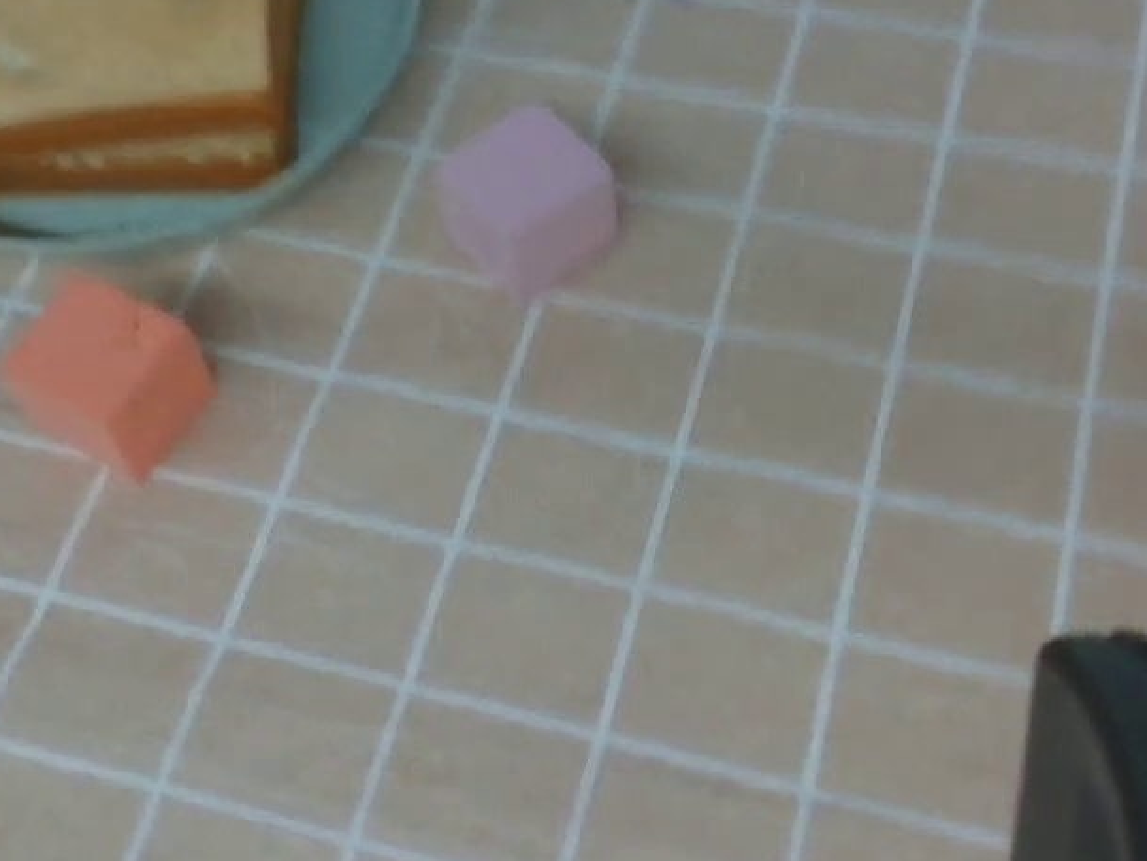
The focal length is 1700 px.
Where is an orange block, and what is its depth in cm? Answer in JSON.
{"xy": [106, 375], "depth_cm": 43.0}
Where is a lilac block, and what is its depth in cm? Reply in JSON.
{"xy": [526, 178], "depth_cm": 44.9}
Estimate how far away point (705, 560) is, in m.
0.42
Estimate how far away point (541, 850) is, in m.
0.39
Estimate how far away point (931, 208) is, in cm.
47.1
